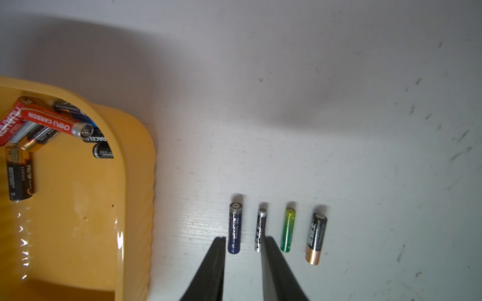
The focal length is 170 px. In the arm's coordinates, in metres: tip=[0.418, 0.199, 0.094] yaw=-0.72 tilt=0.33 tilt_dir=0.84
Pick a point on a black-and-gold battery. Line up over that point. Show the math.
Black-and-gold battery: at (318, 222)
Going straight down, the gripper lands at: (241, 191)
Gap right in the picture ~ 0.078 m
Gap up in the picture ~ -0.026 m
Picture right, in the arm's axes = (cos(yaw), sin(yaw)) = (cos(-0.72), sin(-0.72)) = (0.752, -0.659)
Picture up, in the arm's axes = (-sin(yaw), cos(yaw)) = (0.659, 0.752)
Move = gap right * picture right + gap up * picture up = 0.078 * (0.752, -0.659) + (-0.026) * (0.659, 0.752) = (0.042, -0.071) m
Target = tip + move = (0.418, 0.199) + (0.042, -0.071) = (0.460, 0.128) m
Distance to move = sqrt(0.042**2 + (-0.071)**2) = 0.082 m
Lined up before moving (within 0.02 m)? 0.082 >= 0.02, so no
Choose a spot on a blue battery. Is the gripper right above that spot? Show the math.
Blue battery: at (235, 207)
Going straight down, the gripper lands at: (241, 191)
Gap right in the picture ~ -0.006 m
Gap up in the picture ~ -0.012 m
Picture right, in the arm's axes = (cos(yaw), sin(yaw)) = (cos(-0.72), sin(-0.72)) = (0.752, -0.659)
Picture up, in the arm's axes = (-sin(yaw), cos(yaw)) = (0.659, 0.752)
Move = gap right * picture right + gap up * picture up = -0.006 * (0.752, -0.659) + (-0.012) * (0.659, 0.752) = (-0.012, -0.005) m
Target = tip + move = (0.418, 0.199) + (-0.012, -0.005) = (0.406, 0.194) m
Distance to move = sqrt((-0.012)**2 + (-0.005)**2) = 0.013 m
Lined up (within 0.02 m)? 0.013 < 0.02, so yes
